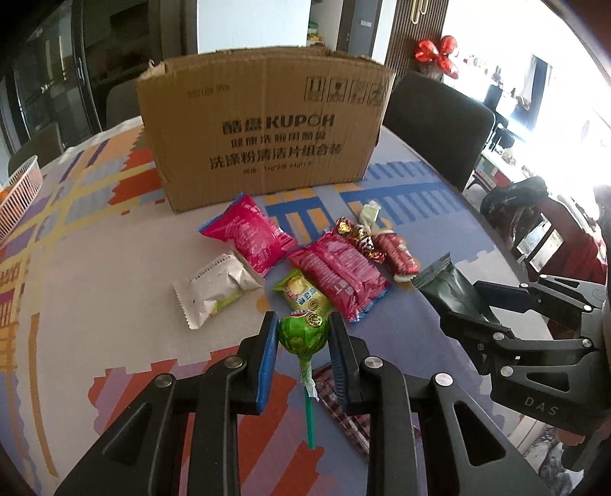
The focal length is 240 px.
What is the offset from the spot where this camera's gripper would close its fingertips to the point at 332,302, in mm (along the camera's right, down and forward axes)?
(23, -2, 46)

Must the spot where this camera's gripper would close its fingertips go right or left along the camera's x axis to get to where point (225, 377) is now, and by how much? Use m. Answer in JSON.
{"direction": "left", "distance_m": 0.026}

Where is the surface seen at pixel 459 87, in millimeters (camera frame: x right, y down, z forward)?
(2195, -2414, 2040)

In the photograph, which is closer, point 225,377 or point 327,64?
point 225,377

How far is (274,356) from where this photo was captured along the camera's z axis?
9.6 cm

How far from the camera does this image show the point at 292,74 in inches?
5.64

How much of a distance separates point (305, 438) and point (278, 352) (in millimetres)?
66

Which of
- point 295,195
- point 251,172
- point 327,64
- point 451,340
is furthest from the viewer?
point 295,195

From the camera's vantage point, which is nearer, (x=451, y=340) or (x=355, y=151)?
(x=451, y=340)

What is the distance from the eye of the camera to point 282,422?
0.425 ft

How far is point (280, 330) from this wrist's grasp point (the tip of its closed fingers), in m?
0.02

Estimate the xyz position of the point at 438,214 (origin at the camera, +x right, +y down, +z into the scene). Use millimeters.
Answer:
(176, -58, 263)

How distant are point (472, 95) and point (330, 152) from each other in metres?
3.84

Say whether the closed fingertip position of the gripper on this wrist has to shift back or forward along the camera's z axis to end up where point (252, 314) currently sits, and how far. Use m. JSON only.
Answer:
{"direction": "forward", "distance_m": 0.043}

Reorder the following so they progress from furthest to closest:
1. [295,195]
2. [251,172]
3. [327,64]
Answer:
[295,195]
[251,172]
[327,64]

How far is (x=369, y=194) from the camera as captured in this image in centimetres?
26.9

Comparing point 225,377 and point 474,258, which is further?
point 474,258

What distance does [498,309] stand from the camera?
0.614 feet

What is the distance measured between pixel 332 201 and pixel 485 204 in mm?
506

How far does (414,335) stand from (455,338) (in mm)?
48

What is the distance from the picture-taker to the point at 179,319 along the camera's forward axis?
0.537ft

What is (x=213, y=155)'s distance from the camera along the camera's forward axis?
18.5cm

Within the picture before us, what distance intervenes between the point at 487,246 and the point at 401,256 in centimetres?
17.0

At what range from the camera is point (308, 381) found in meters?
0.11

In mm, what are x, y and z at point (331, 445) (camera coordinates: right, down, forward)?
(19, 125, 122)

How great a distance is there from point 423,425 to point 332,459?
0.320 feet

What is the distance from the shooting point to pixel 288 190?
25.7 centimetres
